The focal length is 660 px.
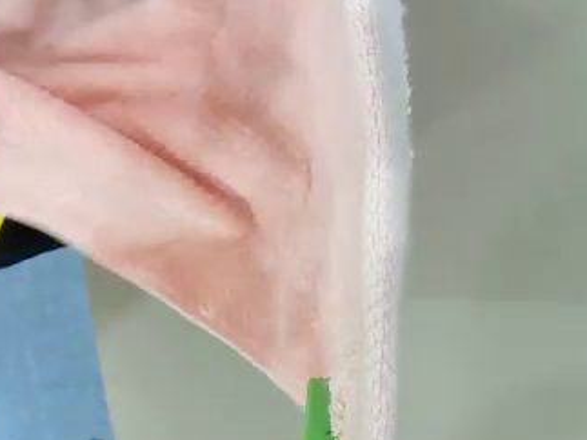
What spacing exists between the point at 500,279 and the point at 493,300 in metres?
0.017

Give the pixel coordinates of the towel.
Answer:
(229, 122)

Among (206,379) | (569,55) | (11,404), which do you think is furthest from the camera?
(11,404)

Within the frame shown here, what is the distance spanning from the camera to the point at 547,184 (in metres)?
0.441

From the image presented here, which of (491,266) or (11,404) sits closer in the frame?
(491,266)

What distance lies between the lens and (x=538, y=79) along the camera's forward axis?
435mm

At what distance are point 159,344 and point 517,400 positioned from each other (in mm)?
293

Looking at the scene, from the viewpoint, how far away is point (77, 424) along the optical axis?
1639 millimetres

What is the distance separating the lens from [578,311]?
44.3 cm

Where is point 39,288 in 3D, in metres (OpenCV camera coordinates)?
(-0.663, 0.172, 1.626)

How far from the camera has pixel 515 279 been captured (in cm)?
45.4

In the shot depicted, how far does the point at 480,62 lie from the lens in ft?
1.461

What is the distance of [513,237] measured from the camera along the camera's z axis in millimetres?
452

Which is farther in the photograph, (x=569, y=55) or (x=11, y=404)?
(x=11, y=404)

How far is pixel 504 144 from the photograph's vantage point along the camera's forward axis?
0.447 meters

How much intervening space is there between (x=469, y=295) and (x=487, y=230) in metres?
0.050

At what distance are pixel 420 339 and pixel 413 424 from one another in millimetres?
71

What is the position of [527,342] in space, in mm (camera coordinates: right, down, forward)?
(171, 90, 455)
